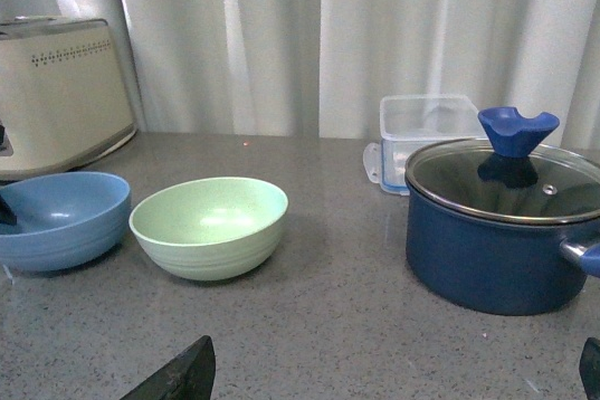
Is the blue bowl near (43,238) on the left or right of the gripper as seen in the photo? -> left
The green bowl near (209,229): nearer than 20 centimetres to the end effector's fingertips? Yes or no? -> No
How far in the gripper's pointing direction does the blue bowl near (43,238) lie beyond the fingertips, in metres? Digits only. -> 0.228
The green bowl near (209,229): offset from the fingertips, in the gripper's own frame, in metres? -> left by 0.148, down by 0.130 and forward by 0.307
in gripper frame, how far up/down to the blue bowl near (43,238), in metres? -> down by 0.097
